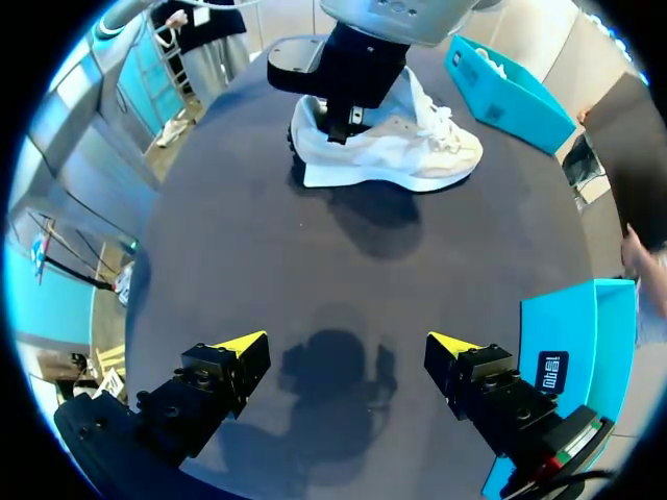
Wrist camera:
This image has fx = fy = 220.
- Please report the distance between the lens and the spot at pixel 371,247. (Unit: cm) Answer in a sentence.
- The camera's distance to the spot at pixel 371,247 comes out to 27.1 cm.
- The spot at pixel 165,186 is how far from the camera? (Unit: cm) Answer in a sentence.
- The estimated depth of the spot at pixel 165,186 from the camera is 29.6 cm.
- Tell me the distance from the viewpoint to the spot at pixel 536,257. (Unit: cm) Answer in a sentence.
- The image puts the spot at pixel 536,257 at a depth of 27.6 cm.
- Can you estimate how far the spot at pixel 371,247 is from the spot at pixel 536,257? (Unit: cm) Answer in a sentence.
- The spot at pixel 536,257 and the spot at pixel 371,247 sit about 29.6 cm from each other.
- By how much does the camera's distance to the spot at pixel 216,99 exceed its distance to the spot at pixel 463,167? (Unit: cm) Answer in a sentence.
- In this image, the spot at pixel 216,99 is behind the spot at pixel 463,167 by roughly 11.2 cm.
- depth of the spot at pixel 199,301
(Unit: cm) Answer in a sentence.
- The spot at pixel 199,301 sits 24.1 cm from the camera.
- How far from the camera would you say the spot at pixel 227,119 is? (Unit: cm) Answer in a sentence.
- In this image, the depth of the spot at pixel 227,119 is roughly 34.9 cm.
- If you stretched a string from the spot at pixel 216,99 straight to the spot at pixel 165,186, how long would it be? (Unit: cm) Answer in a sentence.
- The spot at pixel 216,99 and the spot at pixel 165,186 sit about 28.4 cm from each other.
